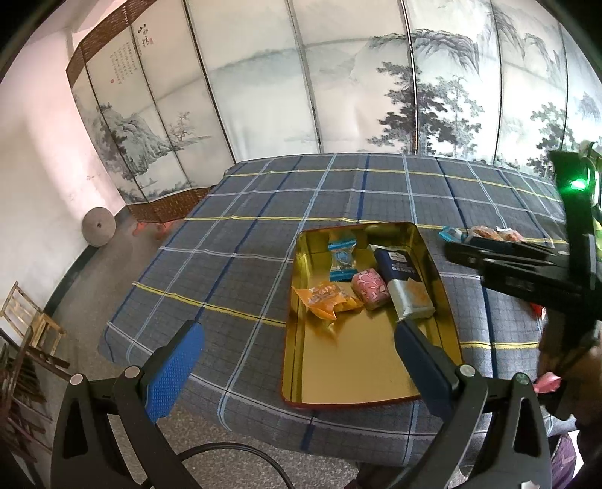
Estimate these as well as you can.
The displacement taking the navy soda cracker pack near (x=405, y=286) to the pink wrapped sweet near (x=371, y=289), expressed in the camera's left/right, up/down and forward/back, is 1.6 inches to the left, 0.1 inches down and 0.5 inches forward.
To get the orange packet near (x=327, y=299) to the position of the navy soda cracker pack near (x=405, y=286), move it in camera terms 3.7 inches to the right, 0.5 inches up and 0.2 inches back.
